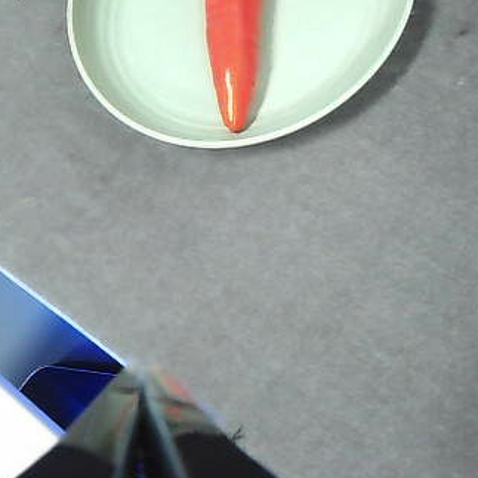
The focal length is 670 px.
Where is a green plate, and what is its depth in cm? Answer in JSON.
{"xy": [310, 33], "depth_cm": 38.6}
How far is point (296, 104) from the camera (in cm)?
37.4
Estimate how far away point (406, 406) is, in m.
0.325
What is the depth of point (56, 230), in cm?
40.1
